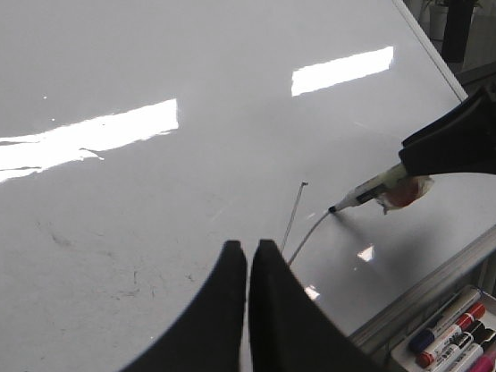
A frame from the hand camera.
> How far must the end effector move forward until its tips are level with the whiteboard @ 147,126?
About 22.6 cm
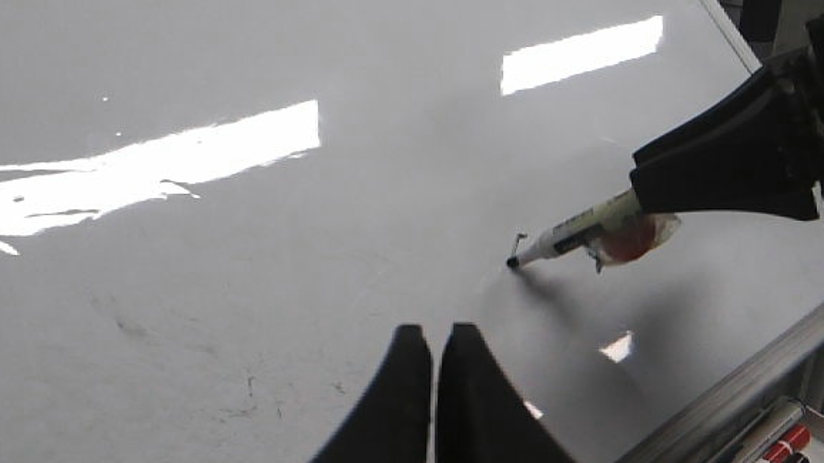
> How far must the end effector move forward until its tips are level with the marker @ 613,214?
About 20.4 cm
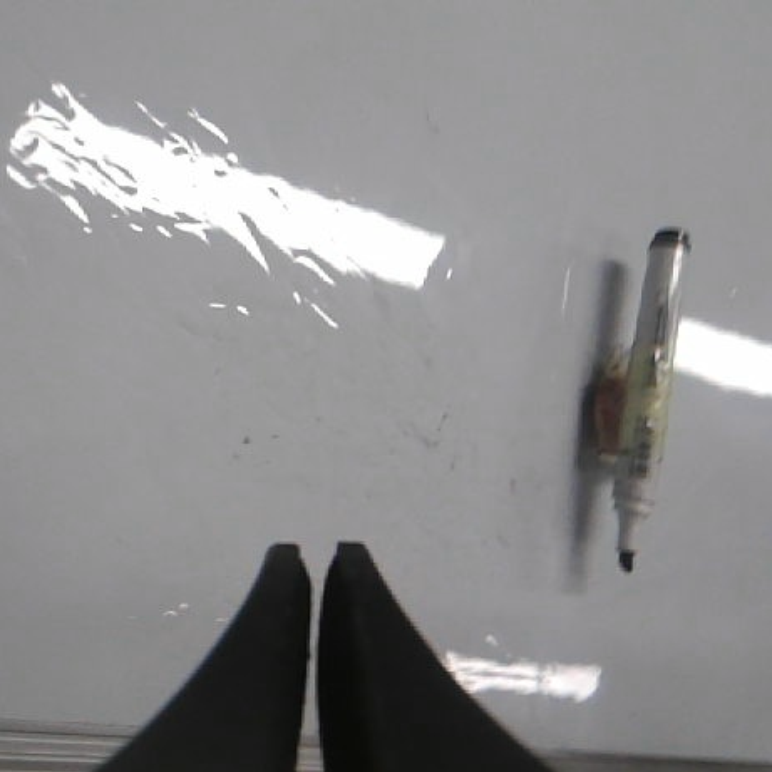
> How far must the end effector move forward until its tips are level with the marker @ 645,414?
About 17.9 cm
